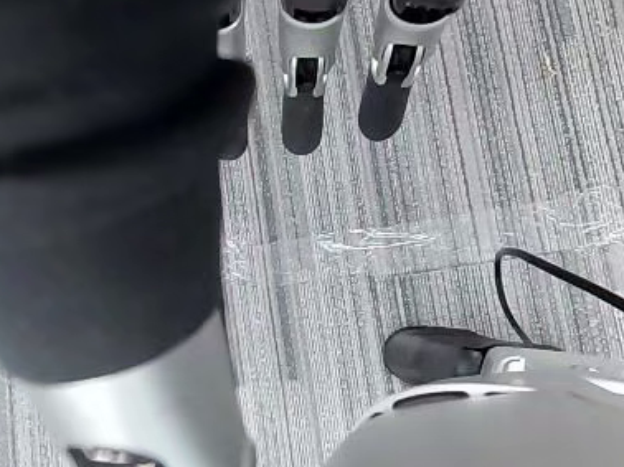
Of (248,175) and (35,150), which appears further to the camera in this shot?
(248,175)

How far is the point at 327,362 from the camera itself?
60.5 centimetres

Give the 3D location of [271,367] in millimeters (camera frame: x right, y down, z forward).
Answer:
(-51, 167, 618)

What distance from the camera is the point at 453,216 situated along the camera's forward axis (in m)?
0.599

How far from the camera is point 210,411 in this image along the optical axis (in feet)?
0.194

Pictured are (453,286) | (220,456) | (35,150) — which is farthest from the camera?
(453,286)

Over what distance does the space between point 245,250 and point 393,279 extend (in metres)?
0.188

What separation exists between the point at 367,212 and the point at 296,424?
272 mm

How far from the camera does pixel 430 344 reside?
538 millimetres

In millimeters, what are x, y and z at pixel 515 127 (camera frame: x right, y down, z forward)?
(223, -117, 601)

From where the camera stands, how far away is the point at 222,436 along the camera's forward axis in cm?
6.1

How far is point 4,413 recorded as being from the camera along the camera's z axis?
0.682 metres

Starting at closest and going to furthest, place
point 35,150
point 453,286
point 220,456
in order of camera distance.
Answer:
point 35,150, point 220,456, point 453,286

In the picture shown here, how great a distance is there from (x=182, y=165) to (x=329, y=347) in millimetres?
579

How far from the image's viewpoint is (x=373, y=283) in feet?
1.985

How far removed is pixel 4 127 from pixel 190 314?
0.026 m

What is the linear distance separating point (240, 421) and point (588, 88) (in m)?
0.636

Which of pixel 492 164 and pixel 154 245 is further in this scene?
pixel 492 164

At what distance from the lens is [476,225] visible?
1.948 ft

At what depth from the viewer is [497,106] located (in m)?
0.606

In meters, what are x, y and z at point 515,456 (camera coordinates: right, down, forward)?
(0.051, 0.057, 0.134)

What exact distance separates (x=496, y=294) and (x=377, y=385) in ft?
0.544

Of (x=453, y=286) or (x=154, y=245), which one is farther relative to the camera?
(x=453, y=286)
